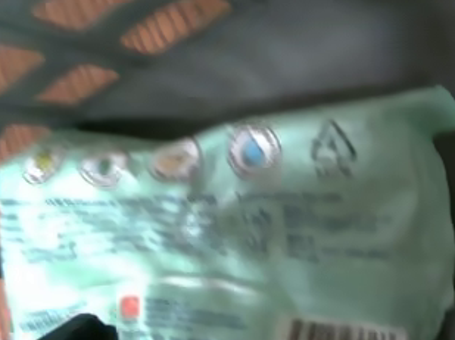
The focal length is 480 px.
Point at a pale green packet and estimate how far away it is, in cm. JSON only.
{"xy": [246, 240], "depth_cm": 10.8}
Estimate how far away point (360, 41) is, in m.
0.116
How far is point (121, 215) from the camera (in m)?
0.113
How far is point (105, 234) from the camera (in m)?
0.116
